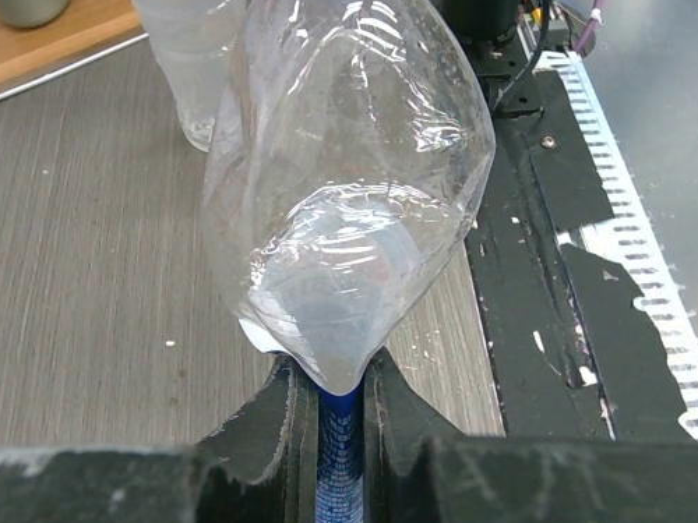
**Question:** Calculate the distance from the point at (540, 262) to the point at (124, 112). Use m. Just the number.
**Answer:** 0.328

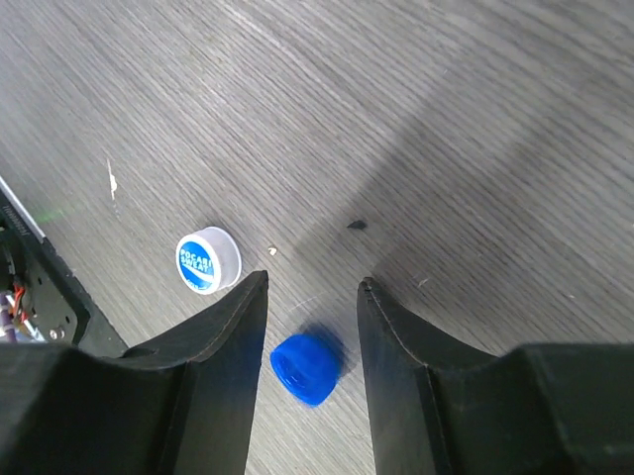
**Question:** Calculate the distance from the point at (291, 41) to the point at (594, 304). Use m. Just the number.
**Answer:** 0.132

